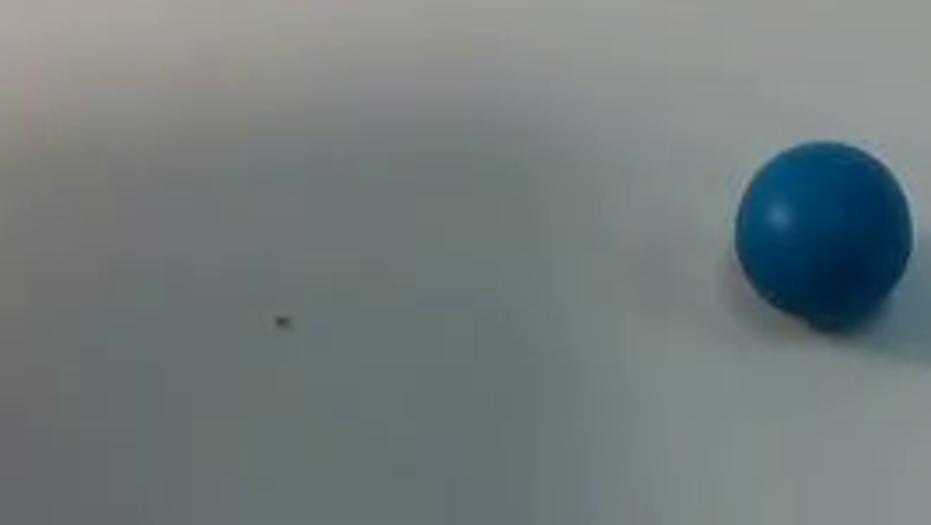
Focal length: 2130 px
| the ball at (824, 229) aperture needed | 43 millimeters. |
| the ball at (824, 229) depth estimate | 496 millimeters. |
